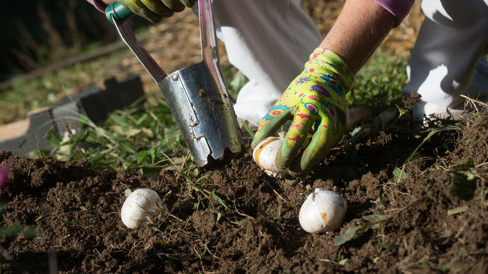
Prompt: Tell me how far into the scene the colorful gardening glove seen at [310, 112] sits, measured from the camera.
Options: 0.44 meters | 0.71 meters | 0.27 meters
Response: 0.71 meters

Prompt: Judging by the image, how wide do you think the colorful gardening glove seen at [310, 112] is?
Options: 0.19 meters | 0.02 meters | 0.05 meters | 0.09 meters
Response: 0.09 meters

